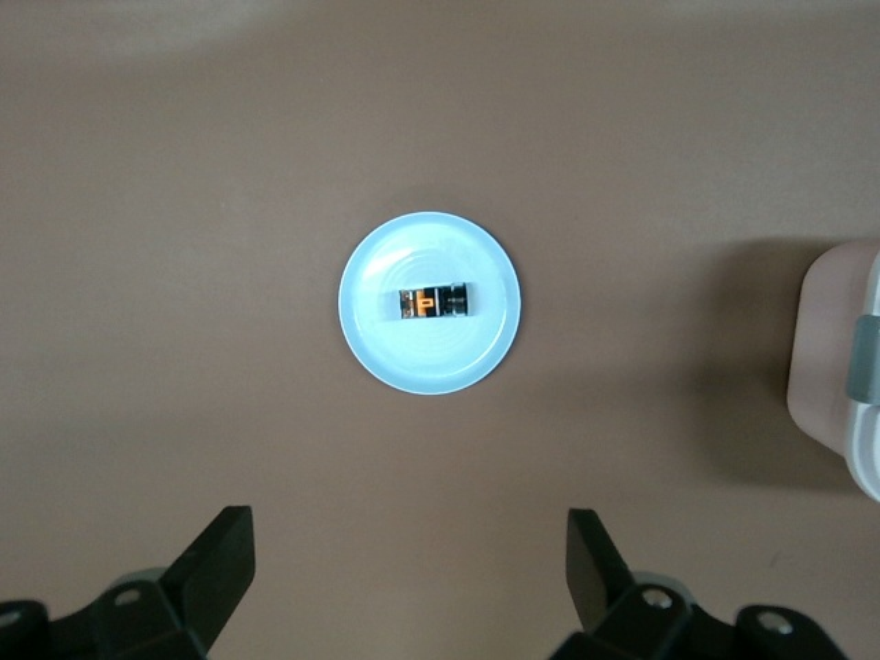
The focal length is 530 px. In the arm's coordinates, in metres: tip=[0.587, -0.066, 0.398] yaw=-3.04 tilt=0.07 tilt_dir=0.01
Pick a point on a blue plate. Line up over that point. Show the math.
Blue plate: pixel (426, 248)
Spot straight below the gripper: (461, 364)
Offset right in the image ≈ -0.033 m
Offset up in the image ≈ 0.120 m
Image right, in the arm's axes = (cos(yaw), sin(yaw)) = (cos(-3.04), sin(-3.04)) = (-0.995, -0.101)
Image up, in the arm's axes = (-sin(yaw), cos(yaw)) = (0.101, -0.995)
Move = offset right × image right + offset up × image up = -0.033 × (-0.995, -0.101) + 0.120 × (0.101, -0.995) = (0.045, -0.116) m
Target = tip + move = (0.587, -0.066) + (0.045, -0.116) = (0.632, -0.182) m
Distance to move = √(0.045² + (-0.116)²) = 0.124 m
Already lined up (within 0.02 m)? 0.124 ≥ 0.02, so no
